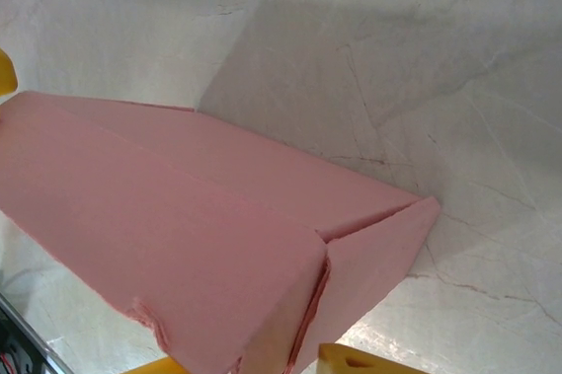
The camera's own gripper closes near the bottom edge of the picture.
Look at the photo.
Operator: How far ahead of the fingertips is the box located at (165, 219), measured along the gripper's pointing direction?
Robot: Still 2.1 centimetres.
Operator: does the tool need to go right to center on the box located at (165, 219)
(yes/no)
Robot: No
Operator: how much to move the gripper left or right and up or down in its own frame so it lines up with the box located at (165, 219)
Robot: It's 2.5 centimetres to the left and 2.9 centimetres up.
